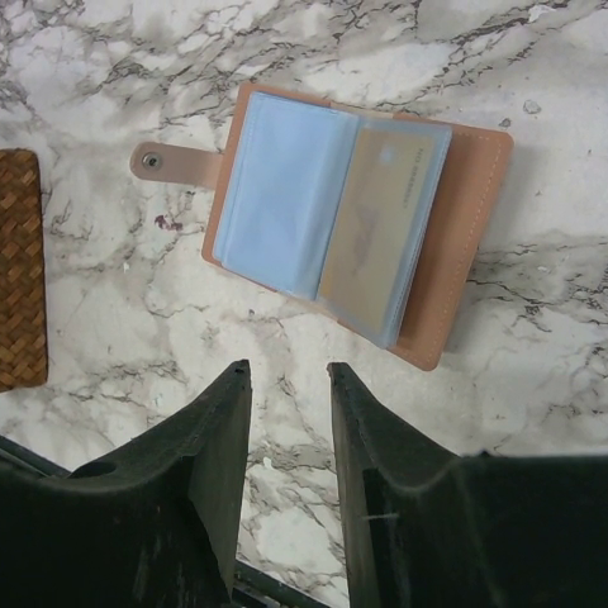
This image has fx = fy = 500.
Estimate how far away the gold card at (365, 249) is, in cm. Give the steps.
True size ≈ 8.8 cm
Edges: (346, 320), (398, 132)
Size in the image = √((398 - 346)² + (320 - 132)²) = 195 px
Distance from the camera = focal length · true size / size in the image = 500 · 8.8 / 195 = 22.6 cm
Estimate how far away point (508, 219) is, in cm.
21.6
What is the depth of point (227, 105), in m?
0.289
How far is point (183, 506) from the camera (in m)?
0.074
